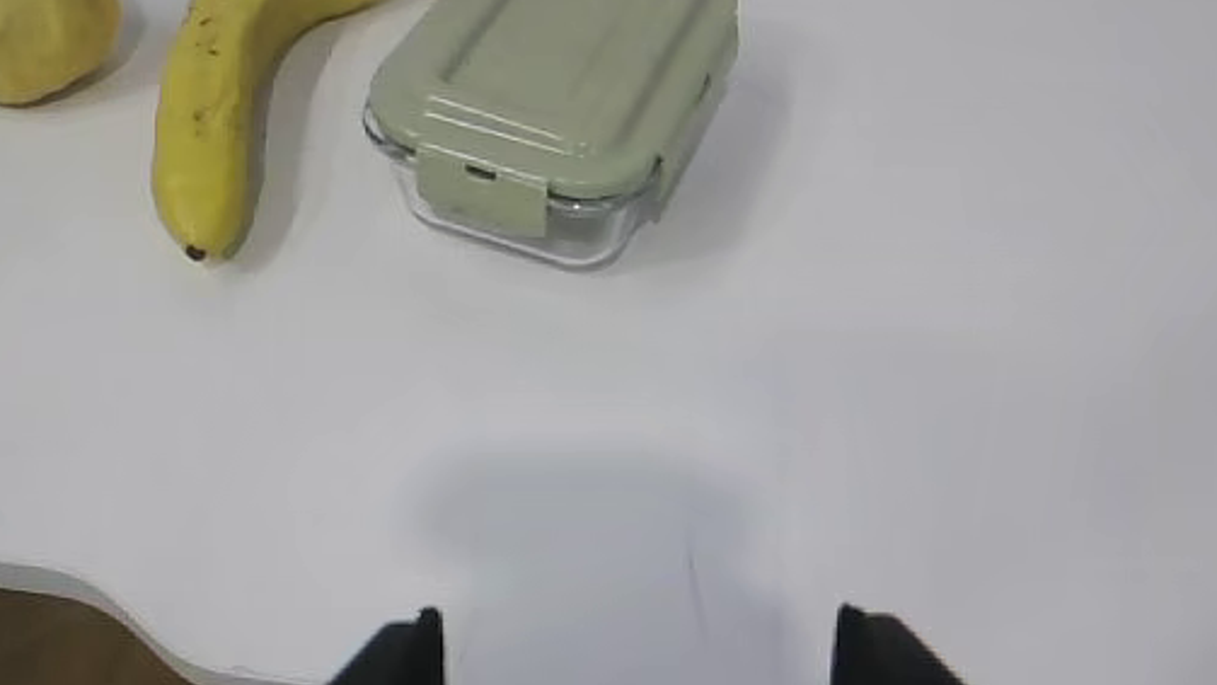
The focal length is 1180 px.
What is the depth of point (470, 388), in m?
0.400
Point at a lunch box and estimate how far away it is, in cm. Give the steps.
Pixel: (557, 88)
Edge pixels: (400, 43), (703, 137)
Size in pixels = √((703 − 400)² + (137 − 43)²) = 317 px
Physical size ≈ 10.9 cm
Depth = focal length × physical size ÷ size in pixels = 1180 × 10.9 ÷ 317 = 40.6 cm
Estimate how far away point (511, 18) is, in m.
0.422
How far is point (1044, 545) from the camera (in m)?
0.383
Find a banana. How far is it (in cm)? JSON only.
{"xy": [243, 81], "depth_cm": 43.5}
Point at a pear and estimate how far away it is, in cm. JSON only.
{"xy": [1, 3], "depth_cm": 42.3}
